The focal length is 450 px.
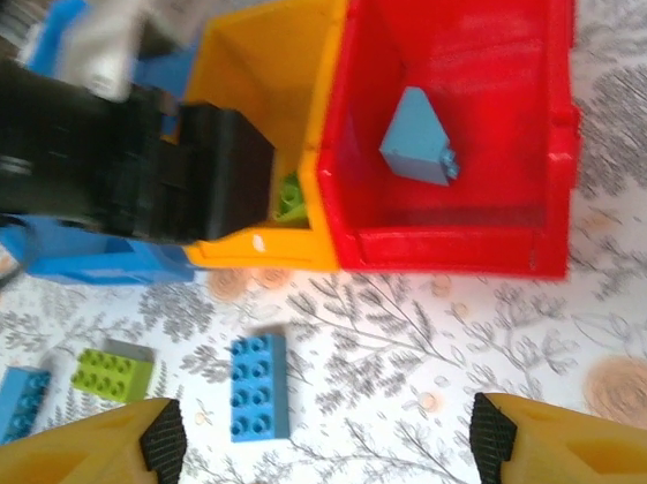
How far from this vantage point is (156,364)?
34.6 centimetres

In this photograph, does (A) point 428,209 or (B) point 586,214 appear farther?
(A) point 428,209

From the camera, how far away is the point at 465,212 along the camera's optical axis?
27.5 cm

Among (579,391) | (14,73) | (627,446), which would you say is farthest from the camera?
(579,391)

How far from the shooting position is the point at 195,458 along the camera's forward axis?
30.2 cm

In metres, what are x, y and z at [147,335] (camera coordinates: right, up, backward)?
(-0.143, -0.076, -0.361)

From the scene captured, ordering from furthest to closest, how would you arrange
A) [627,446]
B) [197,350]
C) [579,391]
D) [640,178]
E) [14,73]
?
[197,350] → [640,178] → [579,391] → [14,73] → [627,446]

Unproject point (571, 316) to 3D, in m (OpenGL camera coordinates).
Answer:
(0.129, -0.039, -0.233)

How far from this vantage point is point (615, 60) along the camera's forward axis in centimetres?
26.9

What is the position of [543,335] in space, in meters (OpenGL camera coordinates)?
(0.116, -0.049, -0.235)

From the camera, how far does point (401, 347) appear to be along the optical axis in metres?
0.266

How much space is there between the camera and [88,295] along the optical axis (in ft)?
1.349

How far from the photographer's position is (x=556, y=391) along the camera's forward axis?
8.82 inches

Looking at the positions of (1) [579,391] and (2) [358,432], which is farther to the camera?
(2) [358,432]

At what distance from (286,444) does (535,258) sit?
0.182 metres

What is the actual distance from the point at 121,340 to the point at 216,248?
13.9 cm

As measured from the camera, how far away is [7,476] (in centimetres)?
6.3

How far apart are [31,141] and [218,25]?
0.213 m

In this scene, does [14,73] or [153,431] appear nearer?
[153,431]

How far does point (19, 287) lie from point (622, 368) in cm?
52.8

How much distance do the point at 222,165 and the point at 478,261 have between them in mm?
134

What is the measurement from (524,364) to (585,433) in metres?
0.180

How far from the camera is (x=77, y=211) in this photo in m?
0.182
